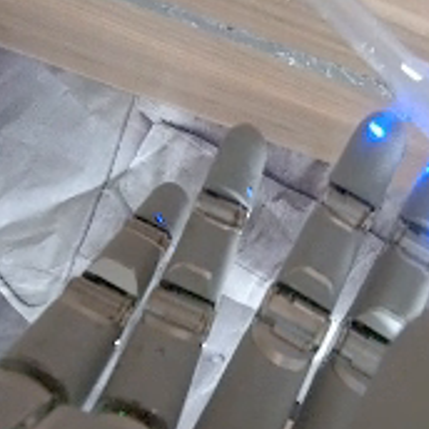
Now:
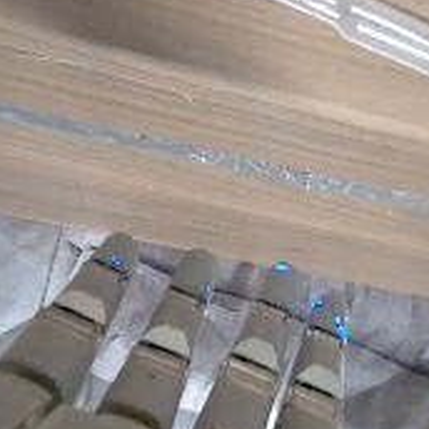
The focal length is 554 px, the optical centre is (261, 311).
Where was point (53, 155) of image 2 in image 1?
[131, 27]
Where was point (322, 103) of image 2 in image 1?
out of view
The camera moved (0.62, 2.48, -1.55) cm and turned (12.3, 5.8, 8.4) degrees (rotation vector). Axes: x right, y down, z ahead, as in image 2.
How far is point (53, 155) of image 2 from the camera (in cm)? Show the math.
In image 1: (131, 27)
Lens distortion: small, but non-square pixels can throw off triangulation
Estimated depth ≈ 35.4 cm
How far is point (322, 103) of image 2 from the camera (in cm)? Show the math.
In image 1: out of view, so can't triangulate
Estimated depth ≈ 22.6 cm
